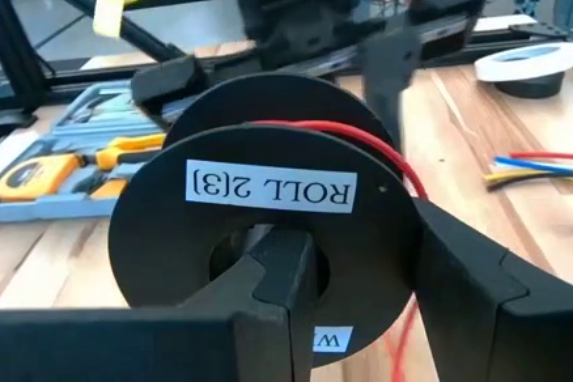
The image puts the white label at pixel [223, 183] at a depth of 3 inches.
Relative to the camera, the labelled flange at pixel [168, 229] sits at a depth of 4 inches.
